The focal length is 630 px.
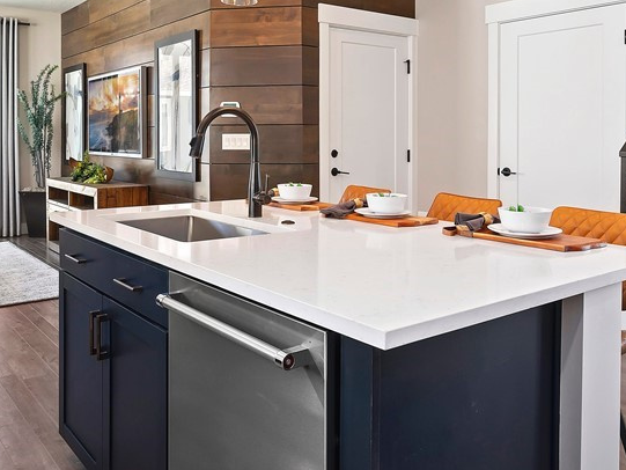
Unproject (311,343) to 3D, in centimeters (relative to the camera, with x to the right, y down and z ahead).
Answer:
(0, 18, 113)

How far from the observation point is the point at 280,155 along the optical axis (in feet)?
14.6

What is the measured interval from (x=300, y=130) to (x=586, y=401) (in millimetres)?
3257

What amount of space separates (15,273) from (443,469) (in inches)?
193

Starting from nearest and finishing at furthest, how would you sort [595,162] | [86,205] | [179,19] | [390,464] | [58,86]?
[390,464] → [595,162] → [179,19] → [86,205] → [58,86]

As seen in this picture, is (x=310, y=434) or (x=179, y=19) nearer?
(x=310, y=434)

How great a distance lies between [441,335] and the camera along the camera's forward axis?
1144mm

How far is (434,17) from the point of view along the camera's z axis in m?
4.85

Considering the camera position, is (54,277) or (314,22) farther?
(54,277)

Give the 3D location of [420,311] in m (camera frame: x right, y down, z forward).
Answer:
(0.17, 0.12, 1.07)

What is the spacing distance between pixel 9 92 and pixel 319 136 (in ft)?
14.7

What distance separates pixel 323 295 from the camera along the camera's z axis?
1162mm

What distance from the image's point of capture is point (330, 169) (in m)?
4.61

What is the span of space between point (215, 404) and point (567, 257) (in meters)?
0.90

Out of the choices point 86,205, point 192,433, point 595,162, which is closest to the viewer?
point 192,433

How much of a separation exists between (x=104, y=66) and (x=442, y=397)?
582 centimetres

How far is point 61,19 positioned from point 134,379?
6.80 metres

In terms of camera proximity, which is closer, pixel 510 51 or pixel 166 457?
pixel 166 457

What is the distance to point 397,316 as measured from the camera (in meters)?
1.04

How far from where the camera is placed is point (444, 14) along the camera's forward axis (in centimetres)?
478

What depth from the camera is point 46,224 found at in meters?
6.85

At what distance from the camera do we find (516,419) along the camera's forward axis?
1.34m

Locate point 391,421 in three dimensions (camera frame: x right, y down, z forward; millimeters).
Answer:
(127, 303, 1092)
